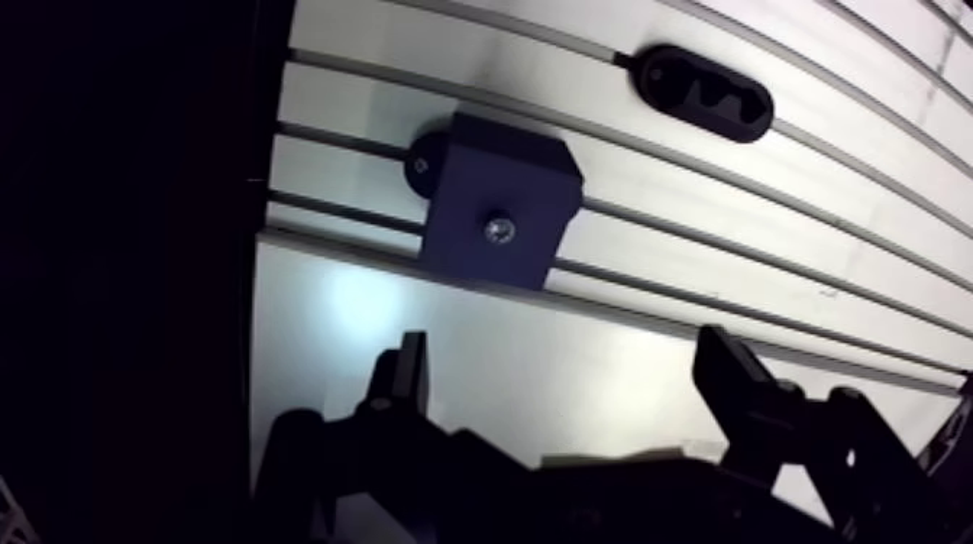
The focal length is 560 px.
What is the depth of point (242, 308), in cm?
42.2
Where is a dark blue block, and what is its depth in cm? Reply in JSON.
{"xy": [500, 203], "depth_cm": 29.7}
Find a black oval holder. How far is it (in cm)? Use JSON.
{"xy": [707, 90], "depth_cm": 30.4}
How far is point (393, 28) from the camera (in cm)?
31.2
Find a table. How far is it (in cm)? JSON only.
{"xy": [811, 275], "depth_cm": 40.6}
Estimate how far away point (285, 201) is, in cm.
37.5
